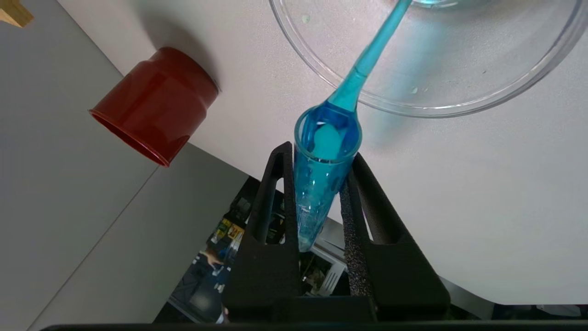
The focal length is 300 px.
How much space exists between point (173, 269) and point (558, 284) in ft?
2.699

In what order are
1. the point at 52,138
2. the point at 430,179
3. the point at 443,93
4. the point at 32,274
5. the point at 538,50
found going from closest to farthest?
the point at 538,50
the point at 443,93
the point at 430,179
the point at 52,138
the point at 32,274

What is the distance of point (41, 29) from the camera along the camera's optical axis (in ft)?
1.093

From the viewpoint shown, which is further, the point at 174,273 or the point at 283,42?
the point at 174,273

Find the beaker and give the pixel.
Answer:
[413,111]

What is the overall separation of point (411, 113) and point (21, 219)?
51.4 centimetres

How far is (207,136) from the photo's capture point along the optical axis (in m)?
0.483

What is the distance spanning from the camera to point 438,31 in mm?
123

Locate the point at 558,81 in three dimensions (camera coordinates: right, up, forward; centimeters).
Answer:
(10.7, 3.3, 11.7)

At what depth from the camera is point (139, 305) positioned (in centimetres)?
74.8

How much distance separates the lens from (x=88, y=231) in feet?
1.667

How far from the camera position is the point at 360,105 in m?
0.200

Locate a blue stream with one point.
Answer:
(377, 46)

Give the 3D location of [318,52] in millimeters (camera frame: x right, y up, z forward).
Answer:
(11, 46, 123)

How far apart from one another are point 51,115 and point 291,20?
0.408 meters

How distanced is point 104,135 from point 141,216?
8.56 inches

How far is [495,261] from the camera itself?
0.931ft

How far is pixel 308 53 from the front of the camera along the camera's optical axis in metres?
0.122

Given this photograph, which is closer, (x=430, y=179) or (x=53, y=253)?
(x=430, y=179)
